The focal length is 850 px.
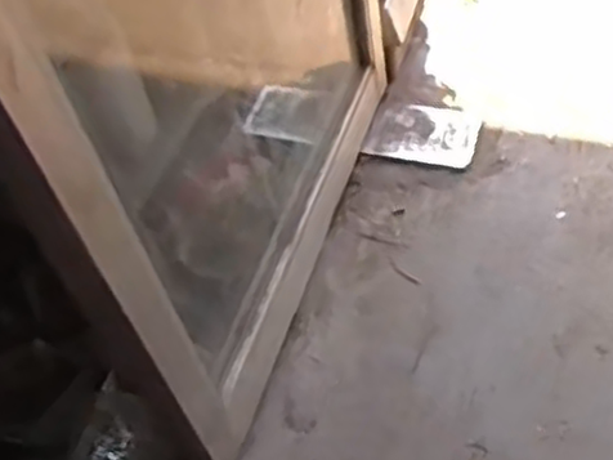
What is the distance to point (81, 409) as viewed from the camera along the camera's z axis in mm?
1171

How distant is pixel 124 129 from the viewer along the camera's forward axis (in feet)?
3.957

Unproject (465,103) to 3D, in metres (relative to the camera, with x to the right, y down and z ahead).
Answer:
(0.291, -0.232, 1.554)

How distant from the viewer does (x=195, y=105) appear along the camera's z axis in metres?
1.214

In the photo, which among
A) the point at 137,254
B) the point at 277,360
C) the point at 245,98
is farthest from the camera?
the point at 245,98

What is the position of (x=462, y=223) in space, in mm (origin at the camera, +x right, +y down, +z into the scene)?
(255, -12, 1376)

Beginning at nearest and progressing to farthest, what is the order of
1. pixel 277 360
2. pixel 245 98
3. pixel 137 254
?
pixel 137 254, pixel 277 360, pixel 245 98

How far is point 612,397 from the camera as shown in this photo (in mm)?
1121

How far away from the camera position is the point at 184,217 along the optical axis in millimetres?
1123

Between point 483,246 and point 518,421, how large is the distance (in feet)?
1.053

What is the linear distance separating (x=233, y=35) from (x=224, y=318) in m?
0.638

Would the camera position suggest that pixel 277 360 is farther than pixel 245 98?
No

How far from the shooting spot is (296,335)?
1268 millimetres

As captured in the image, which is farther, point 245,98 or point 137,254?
point 245,98

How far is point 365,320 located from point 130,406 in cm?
34.1

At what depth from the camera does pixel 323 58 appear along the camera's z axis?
168.5 cm

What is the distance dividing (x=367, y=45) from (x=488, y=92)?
267 mm

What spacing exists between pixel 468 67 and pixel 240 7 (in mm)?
422

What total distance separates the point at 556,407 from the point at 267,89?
79.3 centimetres

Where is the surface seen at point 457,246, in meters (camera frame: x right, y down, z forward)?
(0.240, 0.025, 1.340)

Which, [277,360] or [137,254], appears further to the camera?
[277,360]

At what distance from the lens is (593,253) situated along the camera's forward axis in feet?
4.216

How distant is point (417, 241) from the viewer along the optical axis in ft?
4.462
